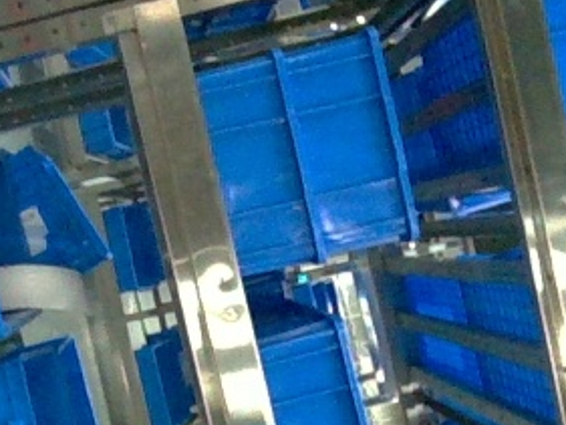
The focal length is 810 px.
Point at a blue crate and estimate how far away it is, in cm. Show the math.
Location: (309, 194)
Edge pixels: (286, 52), (332, 257)
Size in pixels = √((332 - 286)² + (257 - 52)²) = 210 px
Physical size ≈ 33.7 cm
Distance from the camera = focal length · physical size / size in pixels = 810 · 33.7 / 210 = 130.0 cm
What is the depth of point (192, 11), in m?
1.392
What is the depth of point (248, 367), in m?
1.286
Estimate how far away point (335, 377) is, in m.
1.328
